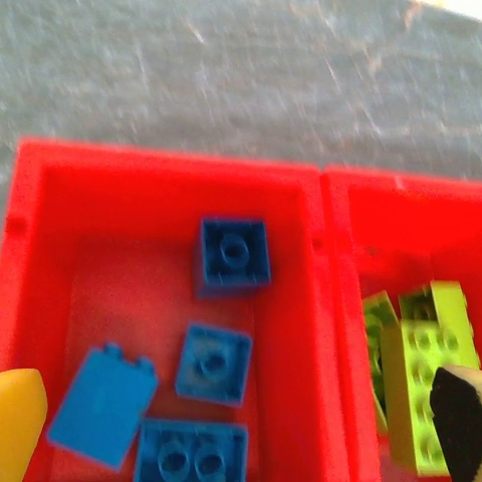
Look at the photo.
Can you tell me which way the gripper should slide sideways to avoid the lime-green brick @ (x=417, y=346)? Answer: Left
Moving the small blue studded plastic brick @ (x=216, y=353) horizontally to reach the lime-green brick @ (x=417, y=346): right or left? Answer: Right
